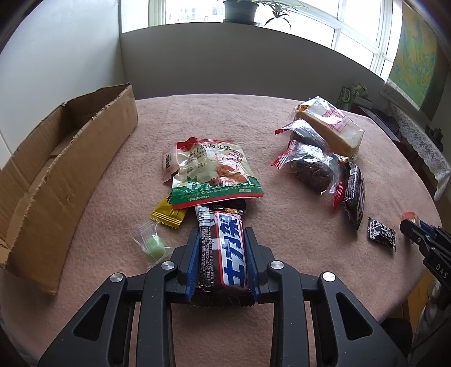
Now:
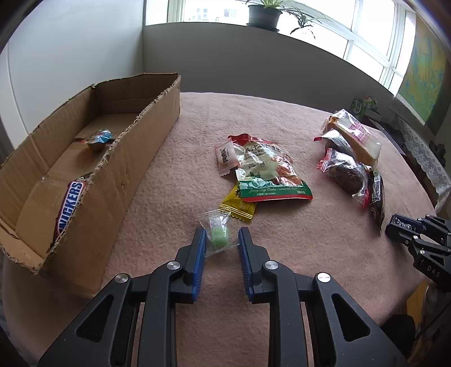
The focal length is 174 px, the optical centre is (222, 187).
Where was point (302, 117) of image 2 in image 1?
[271, 109]
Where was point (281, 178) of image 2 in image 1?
[220, 178]
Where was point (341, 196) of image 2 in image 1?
[303, 195]
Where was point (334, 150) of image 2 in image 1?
[298, 142]
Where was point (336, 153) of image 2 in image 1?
[299, 145]
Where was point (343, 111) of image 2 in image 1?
[317, 98]
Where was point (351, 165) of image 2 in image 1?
[315, 158]
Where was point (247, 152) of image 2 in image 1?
[190, 155]
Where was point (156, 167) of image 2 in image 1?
[106, 179]
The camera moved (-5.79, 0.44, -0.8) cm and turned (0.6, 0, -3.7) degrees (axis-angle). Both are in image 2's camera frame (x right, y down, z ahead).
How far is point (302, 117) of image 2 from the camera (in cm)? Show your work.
In image 1: (271, 109)
Lens distortion: too large to triangulate
Depth ~ 29.0 cm
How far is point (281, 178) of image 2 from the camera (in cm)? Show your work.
In image 1: (220, 178)
Lens distortion: small
Without the rotation = (220, 178) rotated by (-0.6, 0, 3.7) degrees = (221, 180)
Shift in x = 221 - 281 = -60 px
Pixels from centre = 221 - 222 = -1 px
Depth = (focal length * move right - pixels from centre * move ahead) / shift = (174 * (-5.79) - (-1) * (-0.8)) / (-60) = (-1007.46 - 0.8) / (-60) = -1008.26 / (-60) = 16.8 cm
